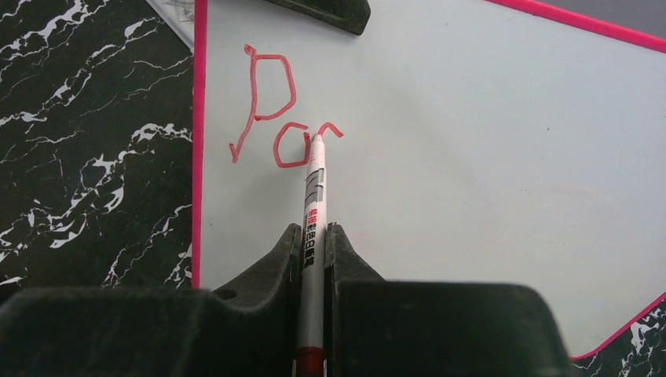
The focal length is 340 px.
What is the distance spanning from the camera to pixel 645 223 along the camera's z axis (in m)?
0.257

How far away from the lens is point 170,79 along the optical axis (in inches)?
14.77

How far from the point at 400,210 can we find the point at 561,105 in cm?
11.4

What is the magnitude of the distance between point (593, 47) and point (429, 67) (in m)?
0.087

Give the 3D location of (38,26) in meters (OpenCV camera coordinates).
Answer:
(-0.311, -0.175, 0.355)

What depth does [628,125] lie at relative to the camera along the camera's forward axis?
20.6 cm

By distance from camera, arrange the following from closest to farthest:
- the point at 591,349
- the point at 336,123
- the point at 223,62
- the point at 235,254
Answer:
the point at 223,62
the point at 336,123
the point at 235,254
the point at 591,349

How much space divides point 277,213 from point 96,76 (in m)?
0.284

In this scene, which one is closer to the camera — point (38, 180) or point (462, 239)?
point (462, 239)

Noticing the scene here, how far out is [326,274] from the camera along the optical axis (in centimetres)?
8.8

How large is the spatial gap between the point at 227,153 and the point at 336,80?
0.252 ft

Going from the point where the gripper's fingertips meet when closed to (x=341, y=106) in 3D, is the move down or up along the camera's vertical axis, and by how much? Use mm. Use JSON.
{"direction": "up", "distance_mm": 65}

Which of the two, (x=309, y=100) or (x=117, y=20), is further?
(x=117, y=20)

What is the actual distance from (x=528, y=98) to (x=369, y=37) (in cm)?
9.9

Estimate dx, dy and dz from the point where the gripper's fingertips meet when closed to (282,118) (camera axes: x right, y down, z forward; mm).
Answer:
(-21, -59, 42)

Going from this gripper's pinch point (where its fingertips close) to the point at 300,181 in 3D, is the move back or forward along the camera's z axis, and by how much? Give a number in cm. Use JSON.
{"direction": "forward", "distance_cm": 6.7}

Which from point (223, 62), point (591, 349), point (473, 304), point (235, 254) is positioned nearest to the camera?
point (473, 304)

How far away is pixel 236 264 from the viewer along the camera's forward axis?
25.4 centimetres

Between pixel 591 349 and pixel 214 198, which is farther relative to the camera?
pixel 591 349

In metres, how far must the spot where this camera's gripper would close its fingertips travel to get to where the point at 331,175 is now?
0.072

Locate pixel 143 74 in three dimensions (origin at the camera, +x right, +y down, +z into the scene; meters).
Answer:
(-0.208, -0.129, 0.370)

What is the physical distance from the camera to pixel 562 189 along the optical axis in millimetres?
233

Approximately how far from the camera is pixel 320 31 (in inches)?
6.53

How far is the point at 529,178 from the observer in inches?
8.91

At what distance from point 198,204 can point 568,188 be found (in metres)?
0.250

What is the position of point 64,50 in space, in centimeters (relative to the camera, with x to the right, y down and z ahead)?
(-28.5, -15.0, 35.6)

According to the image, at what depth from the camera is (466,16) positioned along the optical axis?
0.165 m
